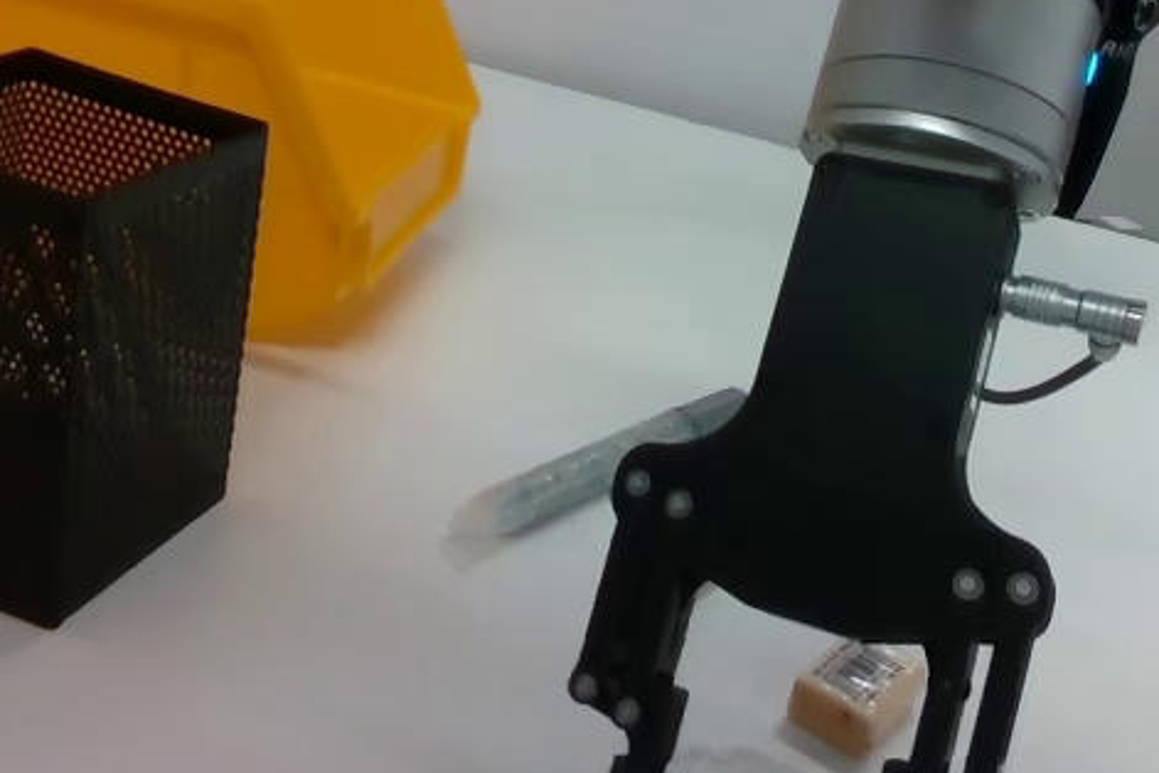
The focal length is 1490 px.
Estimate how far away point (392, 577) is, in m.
0.40
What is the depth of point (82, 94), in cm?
38.5
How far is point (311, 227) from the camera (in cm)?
46.7
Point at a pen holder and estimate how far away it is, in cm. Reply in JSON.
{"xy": [79, 200], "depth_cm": 30.9}
